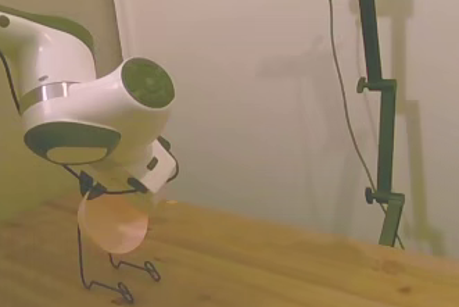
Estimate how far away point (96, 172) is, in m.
0.797
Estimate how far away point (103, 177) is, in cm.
79.5
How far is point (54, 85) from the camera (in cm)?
61.1
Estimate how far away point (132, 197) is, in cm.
79.1
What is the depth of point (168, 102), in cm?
62.2
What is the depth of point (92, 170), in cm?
79.8
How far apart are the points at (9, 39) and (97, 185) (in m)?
0.298
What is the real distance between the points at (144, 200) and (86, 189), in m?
0.133
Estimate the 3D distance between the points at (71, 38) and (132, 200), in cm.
26.8
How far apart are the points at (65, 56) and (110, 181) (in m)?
0.230
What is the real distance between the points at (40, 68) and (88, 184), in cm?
27.8
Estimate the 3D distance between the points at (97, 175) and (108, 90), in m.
0.230
